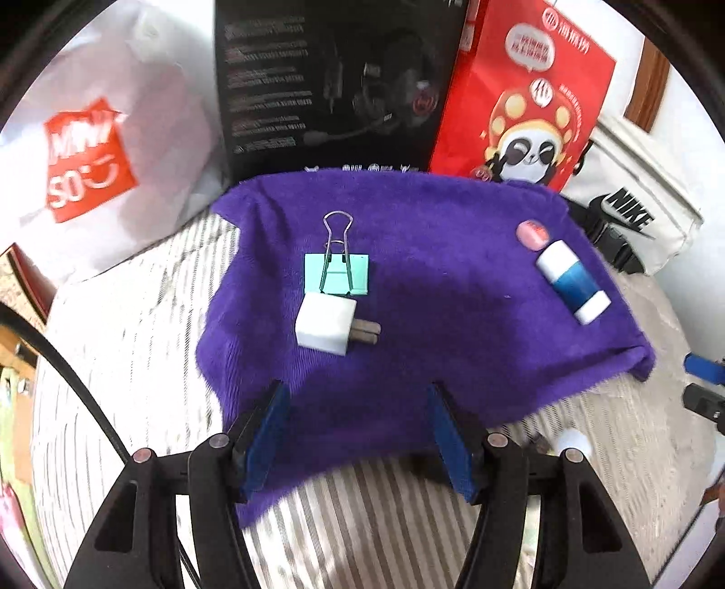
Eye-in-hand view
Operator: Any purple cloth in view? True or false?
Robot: true
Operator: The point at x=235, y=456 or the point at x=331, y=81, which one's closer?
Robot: the point at x=235, y=456
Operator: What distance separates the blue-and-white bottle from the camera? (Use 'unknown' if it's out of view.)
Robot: 18.6 cm
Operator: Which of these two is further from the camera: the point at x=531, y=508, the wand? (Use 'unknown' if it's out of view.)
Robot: unknown
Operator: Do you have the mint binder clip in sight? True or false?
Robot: true
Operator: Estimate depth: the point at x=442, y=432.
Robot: 9.3 cm
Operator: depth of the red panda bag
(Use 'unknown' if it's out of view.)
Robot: 18.8 cm
